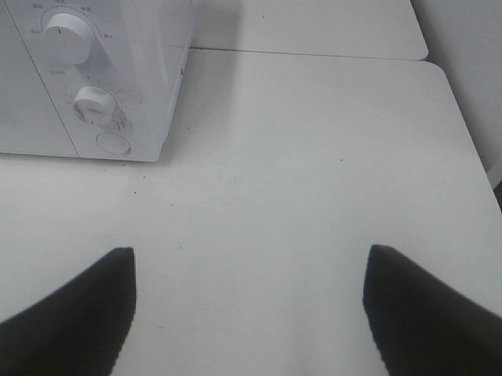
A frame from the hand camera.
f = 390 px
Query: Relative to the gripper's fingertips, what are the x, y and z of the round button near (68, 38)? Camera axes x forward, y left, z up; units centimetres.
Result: (19.3, 14.4, 13.8)
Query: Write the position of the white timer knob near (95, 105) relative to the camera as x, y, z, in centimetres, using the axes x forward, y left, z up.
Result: (36.9, 14.5, 6.3)
